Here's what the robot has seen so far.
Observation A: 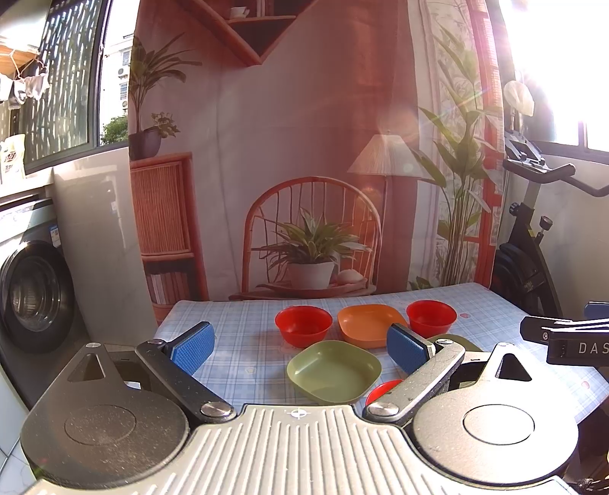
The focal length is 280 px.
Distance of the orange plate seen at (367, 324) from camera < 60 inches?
yes
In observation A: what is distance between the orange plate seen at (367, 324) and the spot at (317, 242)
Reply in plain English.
My estimate is 11.7 inches.
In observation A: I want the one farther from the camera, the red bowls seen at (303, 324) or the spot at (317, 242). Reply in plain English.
It's the spot at (317, 242).
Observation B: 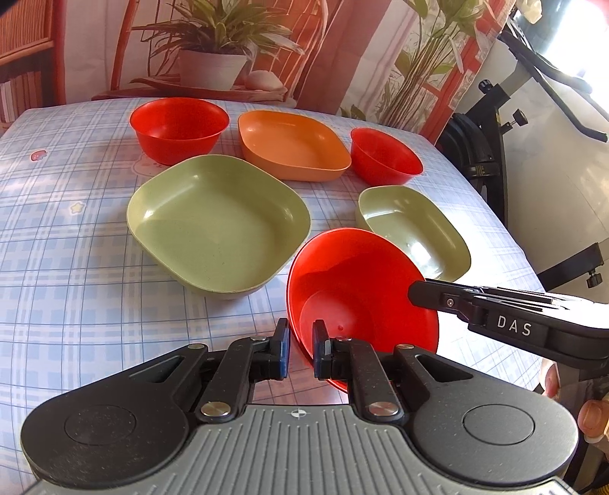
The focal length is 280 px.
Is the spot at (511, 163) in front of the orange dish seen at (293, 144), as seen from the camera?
no
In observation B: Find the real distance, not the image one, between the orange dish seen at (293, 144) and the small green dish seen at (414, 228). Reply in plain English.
About 8.1 inches apart.
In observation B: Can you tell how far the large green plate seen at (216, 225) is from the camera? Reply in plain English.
The depth is 10.0 inches.
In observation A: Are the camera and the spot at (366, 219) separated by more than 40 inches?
no
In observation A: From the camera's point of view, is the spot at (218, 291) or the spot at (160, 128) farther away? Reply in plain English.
the spot at (218, 291)
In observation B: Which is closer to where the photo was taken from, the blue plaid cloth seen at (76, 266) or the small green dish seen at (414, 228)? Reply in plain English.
The blue plaid cloth is closer.
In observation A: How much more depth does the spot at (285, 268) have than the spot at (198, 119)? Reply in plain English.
Around 6.6 inches deeper.
